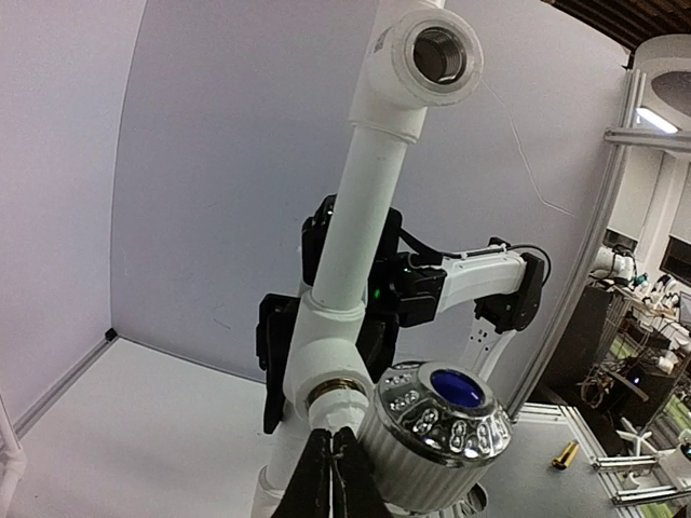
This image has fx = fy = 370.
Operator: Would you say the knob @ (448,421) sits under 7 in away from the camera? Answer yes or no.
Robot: Yes.
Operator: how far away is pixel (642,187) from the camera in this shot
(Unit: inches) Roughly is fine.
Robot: ~142 in.
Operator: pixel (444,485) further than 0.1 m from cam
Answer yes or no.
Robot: No.
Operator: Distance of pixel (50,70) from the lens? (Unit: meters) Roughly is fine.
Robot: ~0.41 m.
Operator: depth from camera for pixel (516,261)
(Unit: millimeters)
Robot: ~457 mm.
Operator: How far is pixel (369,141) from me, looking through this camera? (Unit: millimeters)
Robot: ~151 mm.
